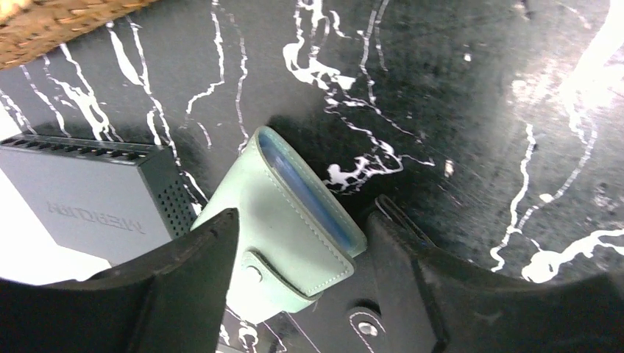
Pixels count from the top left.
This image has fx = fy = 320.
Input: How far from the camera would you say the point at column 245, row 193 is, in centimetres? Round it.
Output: 14 cm
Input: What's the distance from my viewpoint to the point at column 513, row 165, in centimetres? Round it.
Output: 12 cm
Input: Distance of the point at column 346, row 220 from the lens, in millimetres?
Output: 140 mm
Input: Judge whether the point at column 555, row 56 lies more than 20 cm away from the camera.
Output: no
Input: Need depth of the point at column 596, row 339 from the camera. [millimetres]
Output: 36 mm
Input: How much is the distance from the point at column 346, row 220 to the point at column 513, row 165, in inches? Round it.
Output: 3 in
